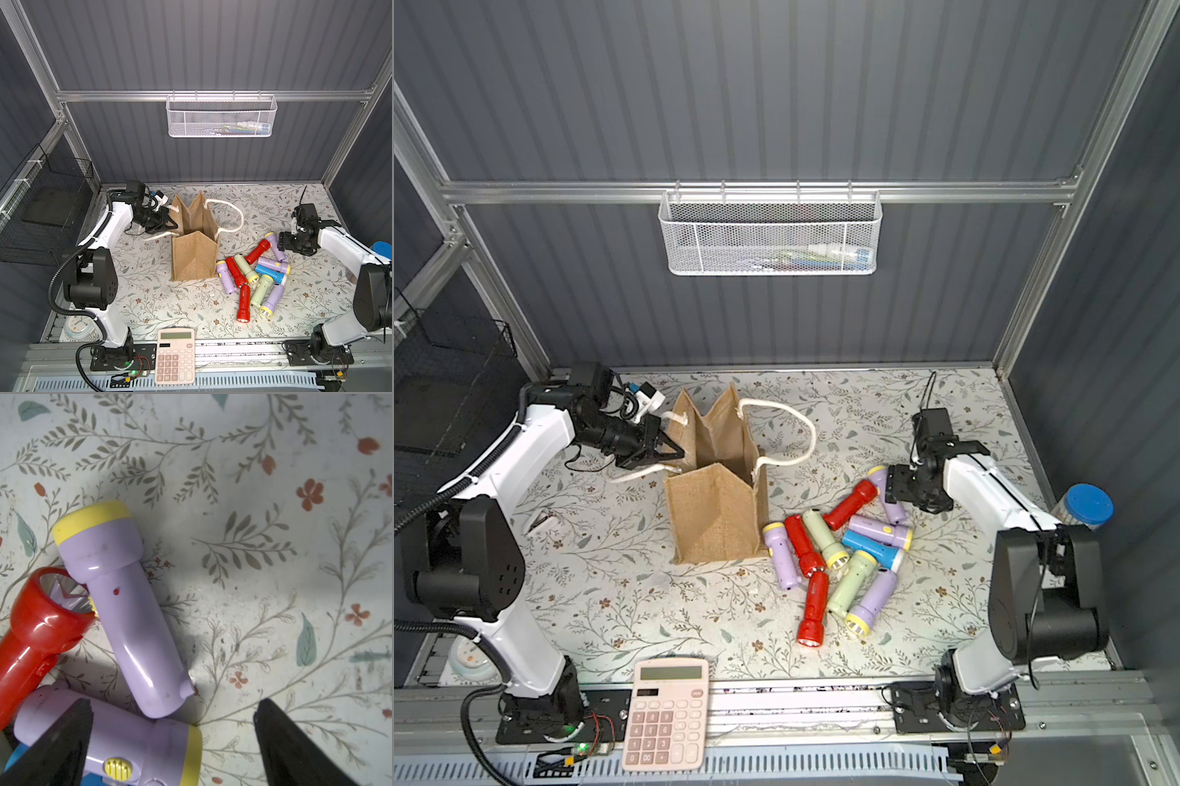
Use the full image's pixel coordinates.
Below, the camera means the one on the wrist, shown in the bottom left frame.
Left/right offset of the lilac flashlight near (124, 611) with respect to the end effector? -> 3.0 cm left
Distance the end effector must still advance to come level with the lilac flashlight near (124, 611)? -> 4.1 cm
